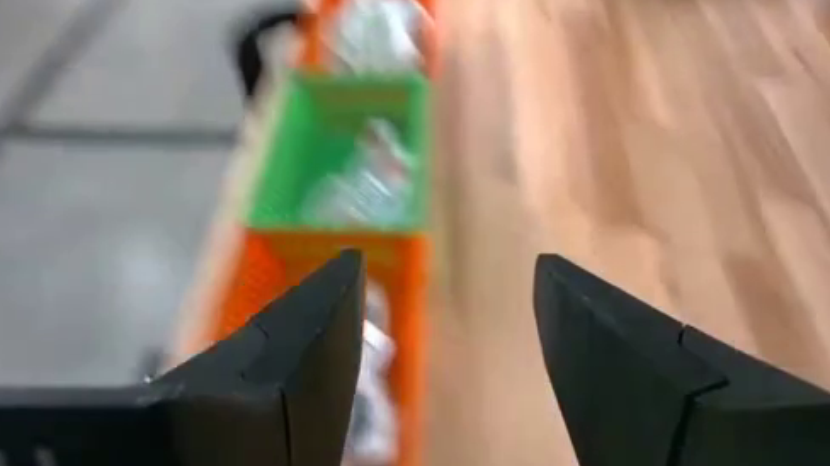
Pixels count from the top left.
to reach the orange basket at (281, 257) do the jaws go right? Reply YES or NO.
NO.
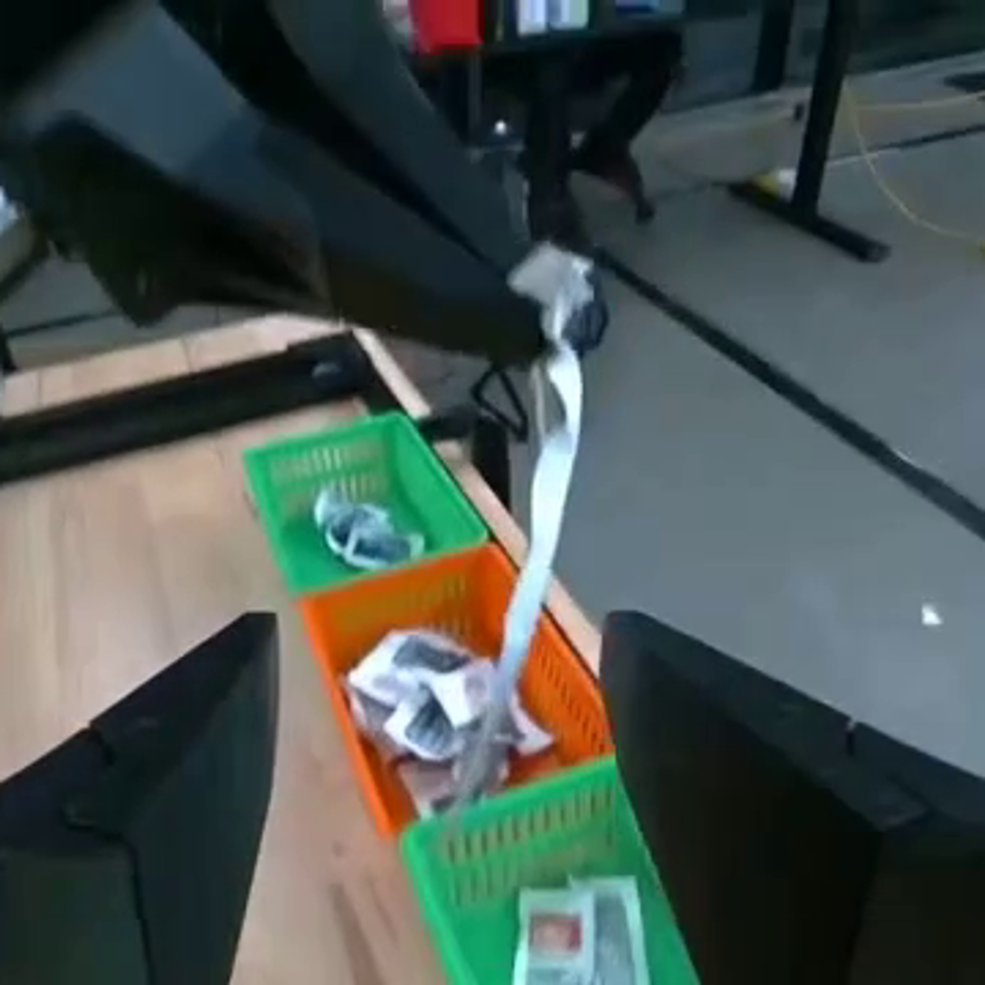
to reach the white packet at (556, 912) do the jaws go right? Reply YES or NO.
YES.
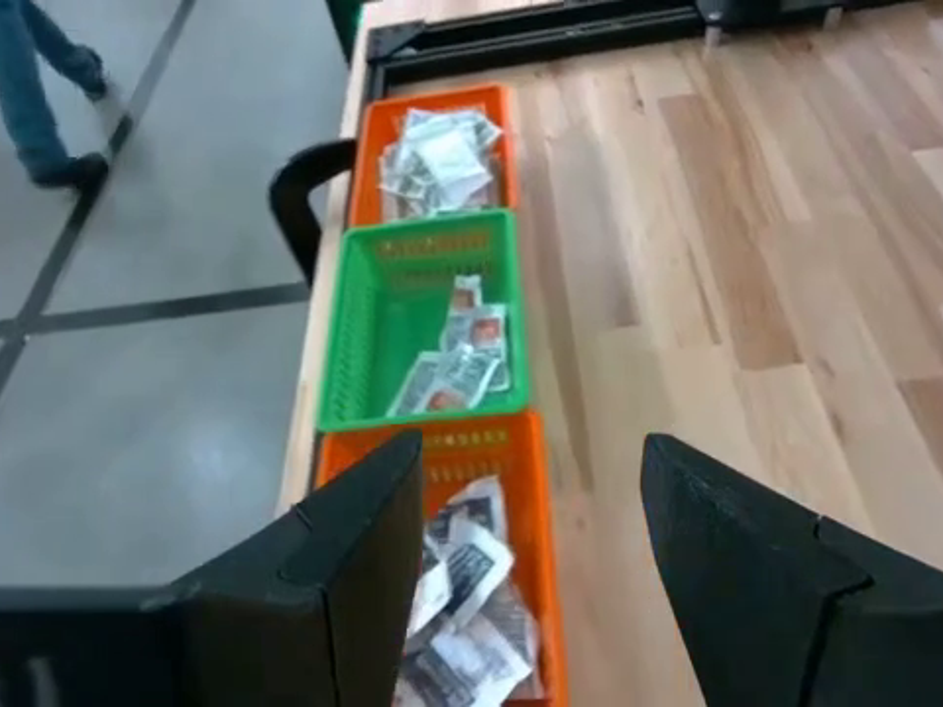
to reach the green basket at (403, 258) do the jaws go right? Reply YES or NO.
NO.
